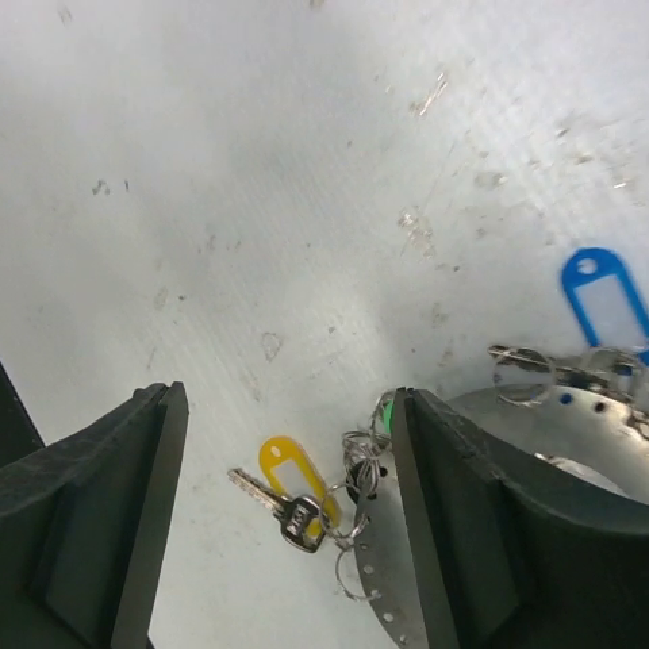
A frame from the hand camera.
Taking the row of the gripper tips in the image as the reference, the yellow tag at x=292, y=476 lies below it.
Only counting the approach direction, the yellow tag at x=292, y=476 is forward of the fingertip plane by 4 centimeters.
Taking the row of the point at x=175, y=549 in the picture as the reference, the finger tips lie above it.
